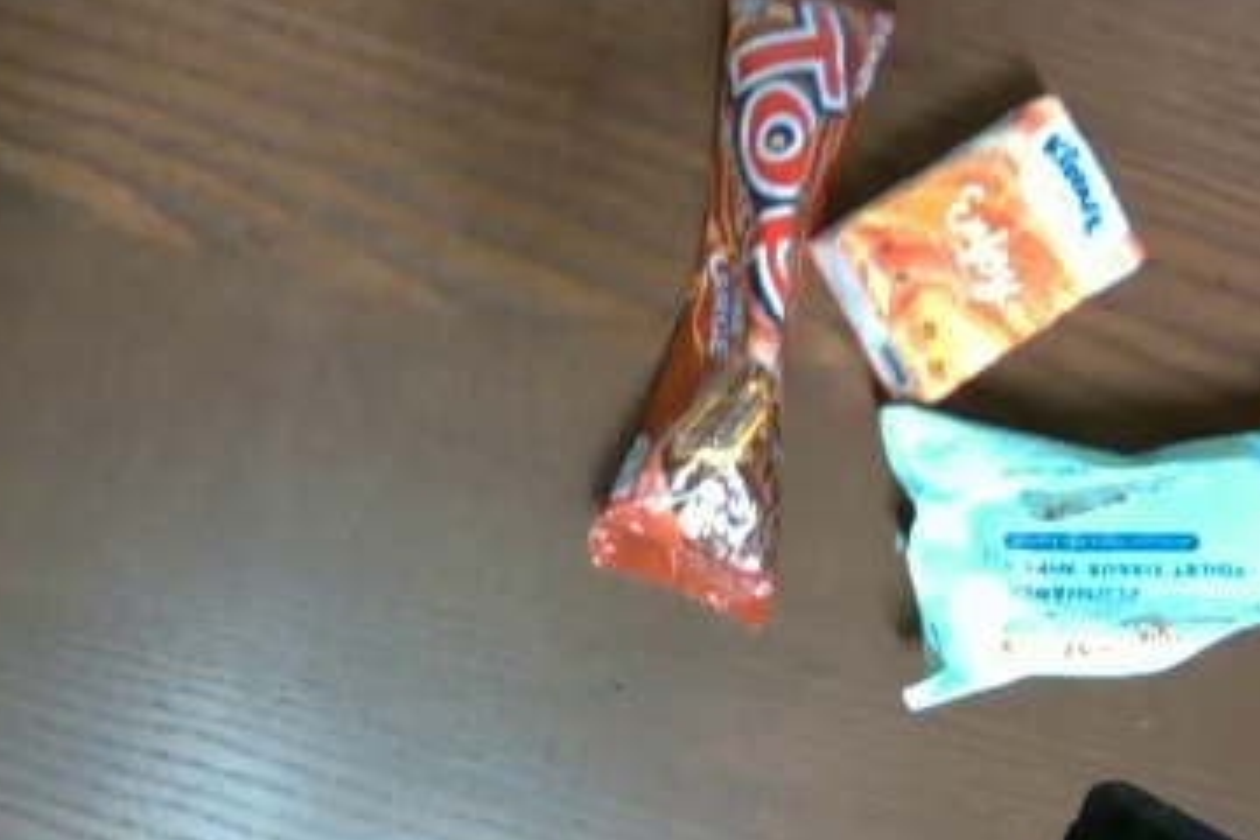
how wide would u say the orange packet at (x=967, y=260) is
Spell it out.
five centimetres

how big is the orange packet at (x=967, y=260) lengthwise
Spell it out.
eight centimetres

